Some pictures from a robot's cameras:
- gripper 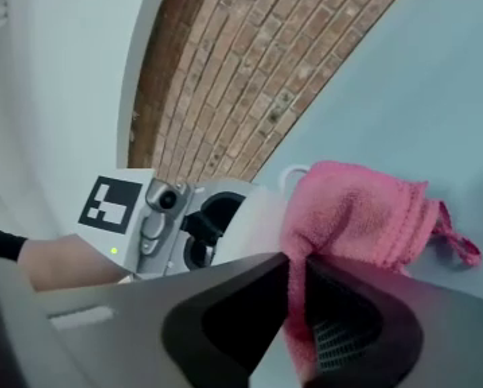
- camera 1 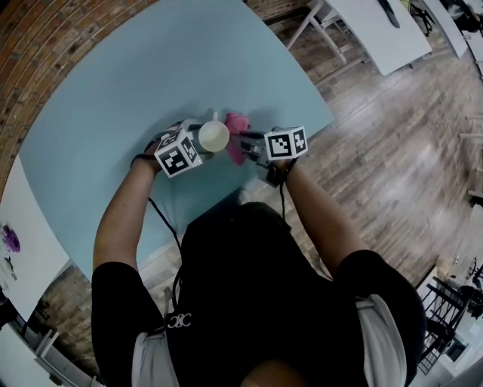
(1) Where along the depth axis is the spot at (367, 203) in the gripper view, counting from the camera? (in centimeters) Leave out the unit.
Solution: 8.5
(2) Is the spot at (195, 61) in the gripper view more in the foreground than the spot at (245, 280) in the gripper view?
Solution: No
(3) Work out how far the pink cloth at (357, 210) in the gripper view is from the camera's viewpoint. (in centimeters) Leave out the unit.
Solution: 8.7
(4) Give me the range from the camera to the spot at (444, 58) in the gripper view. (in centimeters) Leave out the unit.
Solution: 10.4
